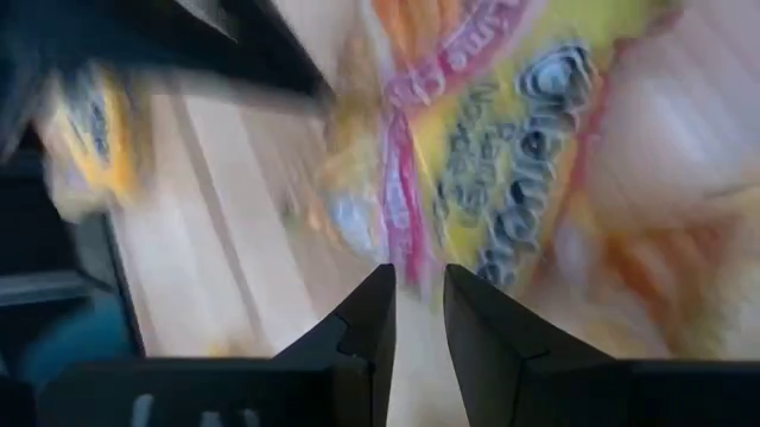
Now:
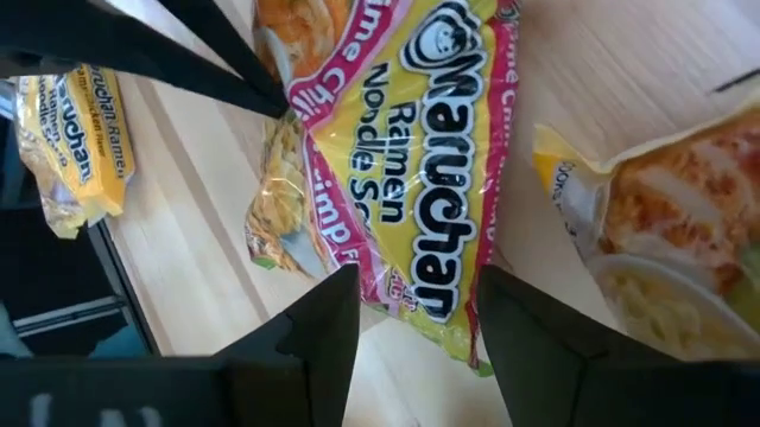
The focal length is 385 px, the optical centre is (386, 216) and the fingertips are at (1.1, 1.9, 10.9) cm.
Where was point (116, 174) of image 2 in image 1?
[133, 169]
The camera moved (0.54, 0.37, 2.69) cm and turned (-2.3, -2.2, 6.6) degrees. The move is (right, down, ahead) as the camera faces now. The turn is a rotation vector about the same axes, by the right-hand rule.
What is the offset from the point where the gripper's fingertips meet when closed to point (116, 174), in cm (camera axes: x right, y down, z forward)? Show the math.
Same point in image 1: (133, 169)
Lens distortion: small
Corrected for the turn = (133, 169) rotated by (2.3, 2.2, -6.6) degrees = (148, 183)
Shift in x = 148 - 116 = 32 px
Pixels from centre = 148 - 386 = -238 px
Depth = (focal length * move right - pixels from centre * move ahead) / shift = (385 * 0.54 - (-238) * 2.69) / 32 = (207.9 - (-640.22)) / 32 = 848.12 / 32 = 26.5 cm
Right of the camera ~ -18.9 cm
Down from the camera ~ -2.9 cm
Offset = (right, down, depth) - fingertips = (-18.9, -2.9, 26.5) - (1.1, 1.9, 10.9) = (-20.0, -4.8, 15.6) cm
Between the fingers? no
